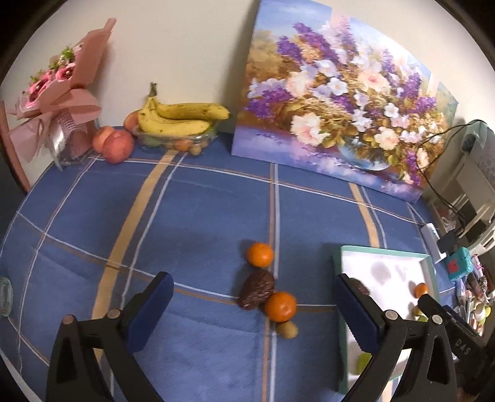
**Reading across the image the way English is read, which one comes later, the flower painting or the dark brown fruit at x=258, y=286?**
The flower painting

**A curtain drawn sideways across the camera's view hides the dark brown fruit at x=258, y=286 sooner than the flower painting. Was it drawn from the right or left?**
Left

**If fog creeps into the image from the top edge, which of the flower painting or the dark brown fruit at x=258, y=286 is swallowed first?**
The flower painting

